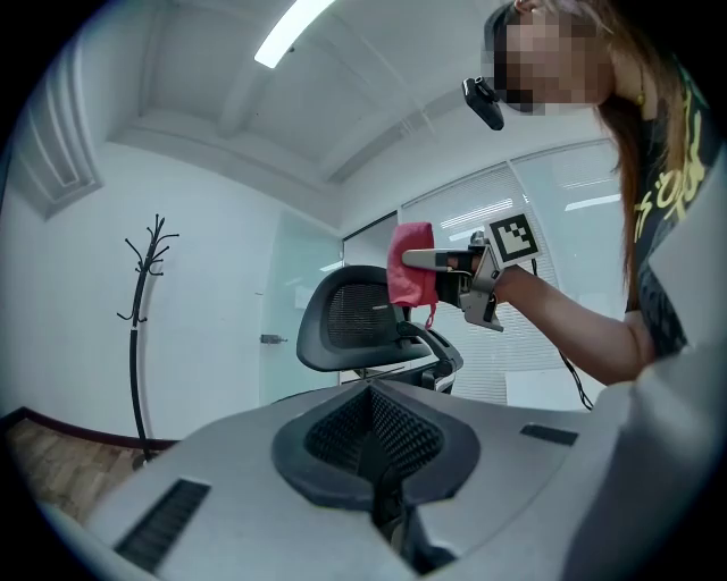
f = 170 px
When you look at this photo, can you tell me which of the two, the chair at (354, 320) or point (301, 171), is positioned farther away from the camera that took it? Answer in JSON. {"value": "point (301, 171)"}
Let me know the depth of point (328, 354). Give it in m. Answer in JSON. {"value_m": 0.24}
The chair at (354, 320) is how far from point (301, 171), in m? Answer in JSON. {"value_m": 2.65}
